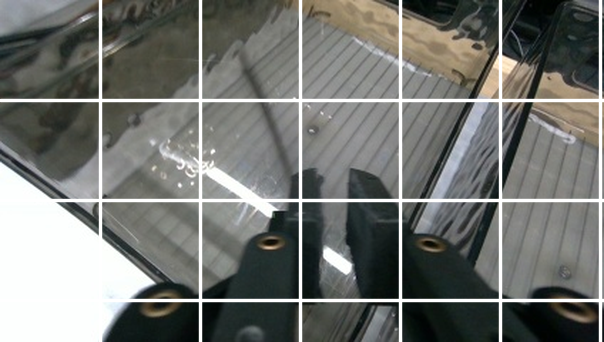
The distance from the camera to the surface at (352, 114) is 228 mm.
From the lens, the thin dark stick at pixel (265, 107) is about 226 mm away.
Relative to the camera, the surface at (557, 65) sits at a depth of 215 mm.
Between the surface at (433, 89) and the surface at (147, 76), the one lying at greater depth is the surface at (433, 89).
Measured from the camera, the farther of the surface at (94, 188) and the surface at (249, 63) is the surface at (249, 63).
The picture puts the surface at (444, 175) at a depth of 201 mm.
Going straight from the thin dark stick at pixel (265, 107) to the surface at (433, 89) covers 135 mm.
